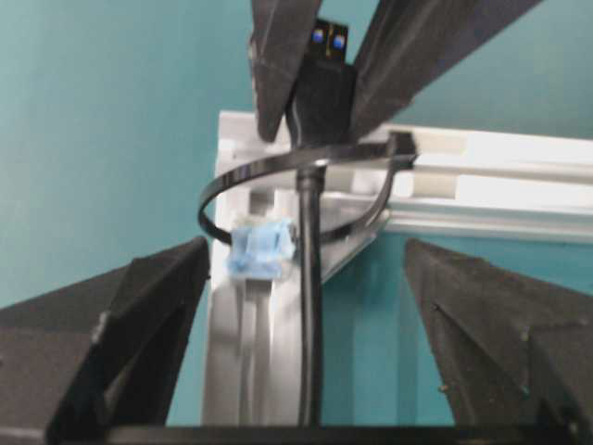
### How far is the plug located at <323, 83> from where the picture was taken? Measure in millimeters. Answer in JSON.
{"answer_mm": 137}

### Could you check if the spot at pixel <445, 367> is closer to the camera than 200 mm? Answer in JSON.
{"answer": true}

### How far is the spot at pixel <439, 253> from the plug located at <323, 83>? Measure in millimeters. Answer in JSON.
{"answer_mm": 46}

